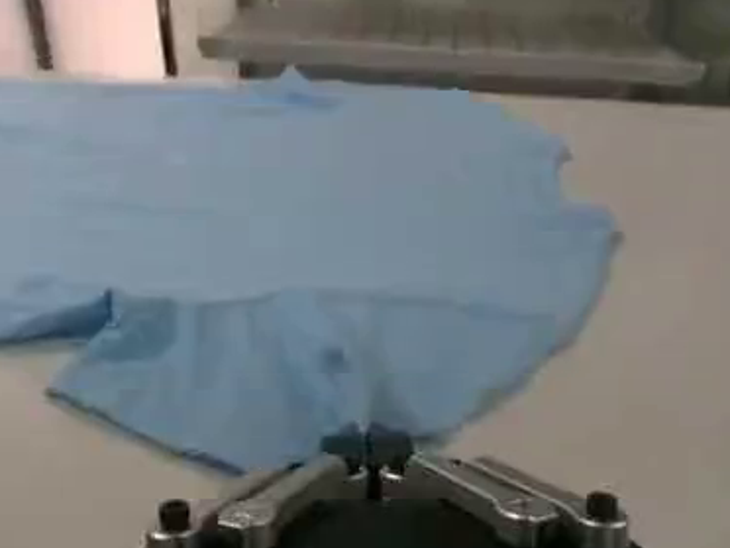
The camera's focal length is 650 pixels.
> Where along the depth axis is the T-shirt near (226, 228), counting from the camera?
About 0.393 m
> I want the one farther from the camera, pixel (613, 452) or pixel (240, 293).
Pixel (240, 293)
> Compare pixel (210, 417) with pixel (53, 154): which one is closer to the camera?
Pixel (210, 417)
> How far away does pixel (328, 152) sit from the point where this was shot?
About 0.514 m
